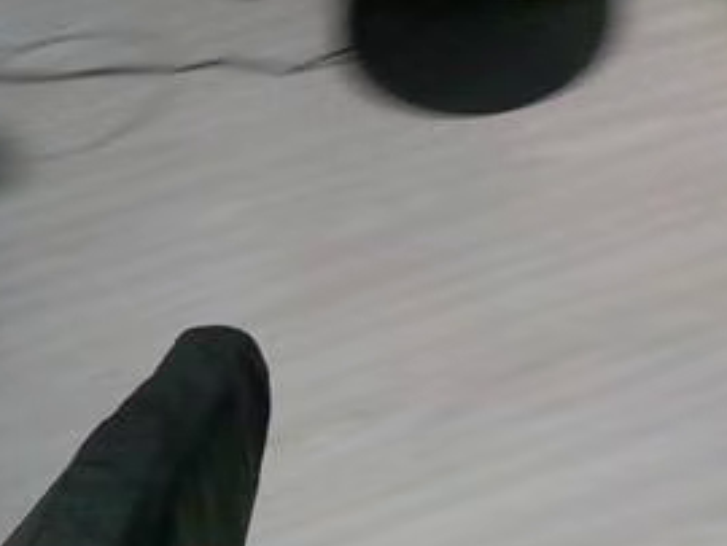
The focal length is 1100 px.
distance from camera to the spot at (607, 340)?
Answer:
37.2 inches
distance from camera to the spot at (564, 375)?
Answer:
36.8 inches
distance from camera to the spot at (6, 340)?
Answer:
42.6 inches
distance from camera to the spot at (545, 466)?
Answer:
35.1 inches
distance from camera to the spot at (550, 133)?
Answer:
43.4 inches
